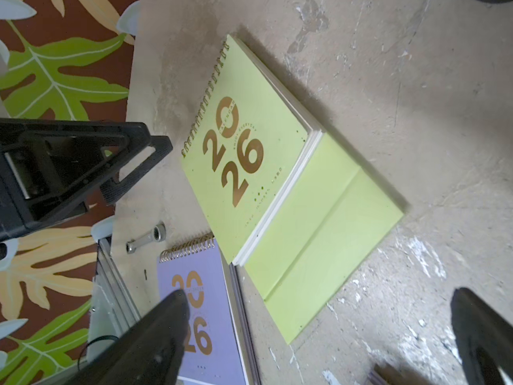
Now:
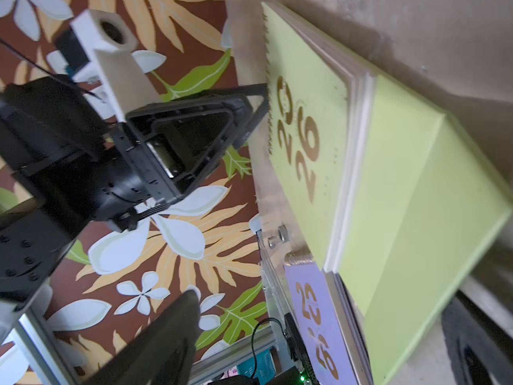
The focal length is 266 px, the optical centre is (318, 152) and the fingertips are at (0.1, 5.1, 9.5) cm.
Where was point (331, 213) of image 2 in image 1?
[258, 215]
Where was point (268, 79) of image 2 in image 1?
[209, 92]
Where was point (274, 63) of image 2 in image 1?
[223, 84]
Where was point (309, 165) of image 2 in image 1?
[242, 175]
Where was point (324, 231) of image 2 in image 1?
[244, 229]
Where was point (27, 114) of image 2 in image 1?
out of view
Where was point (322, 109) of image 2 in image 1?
[275, 139]
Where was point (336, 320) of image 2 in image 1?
[226, 300]
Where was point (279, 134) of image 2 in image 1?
[206, 142]
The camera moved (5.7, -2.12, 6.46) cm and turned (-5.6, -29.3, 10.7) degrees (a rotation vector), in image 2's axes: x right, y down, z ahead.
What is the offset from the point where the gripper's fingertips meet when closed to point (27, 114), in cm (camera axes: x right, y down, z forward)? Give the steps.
In image 1: out of view, so can't triangulate
Estimated depth: about 20.4 cm
Right of the camera = (x - centre x) * depth / focal length = (27 - 318) * 20.4 / 266 = -22.3 cm
Down from the camera = (y - centre y) * depth / focal length = (114 - 152) * 20.4 / 266 = -2.9 cm
Offset = (right, down, depth) - fingertips = (-22.3, -2.9, 20.4) - (0.1, 5.1, 9.5) = (-22.4, -8.0, 10.9) cm
Between the fingers? no
